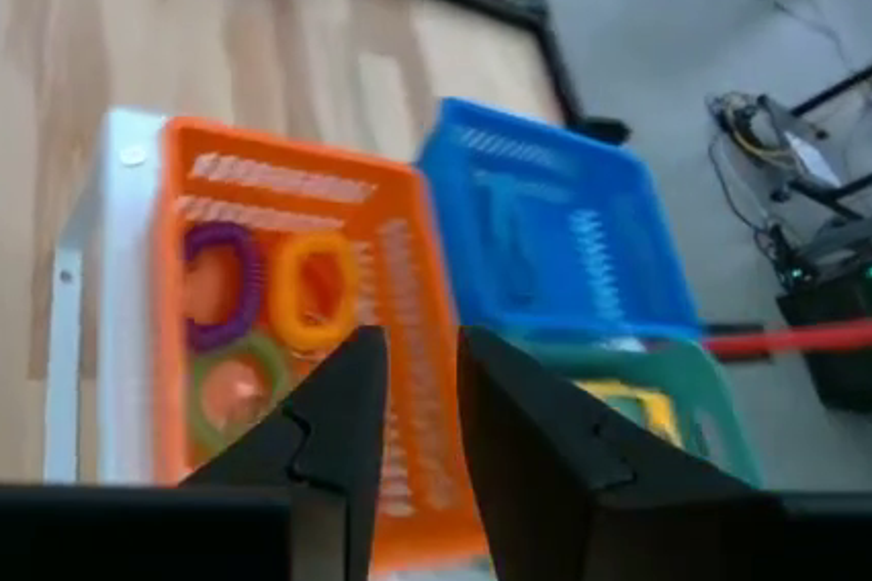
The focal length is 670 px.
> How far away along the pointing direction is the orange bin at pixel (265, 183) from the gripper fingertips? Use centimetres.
16
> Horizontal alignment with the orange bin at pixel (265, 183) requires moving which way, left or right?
left
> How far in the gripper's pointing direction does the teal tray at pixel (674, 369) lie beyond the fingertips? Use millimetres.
203
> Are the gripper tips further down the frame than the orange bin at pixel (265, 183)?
yes
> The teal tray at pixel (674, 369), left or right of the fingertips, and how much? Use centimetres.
right: 15
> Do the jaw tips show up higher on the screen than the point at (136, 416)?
yes
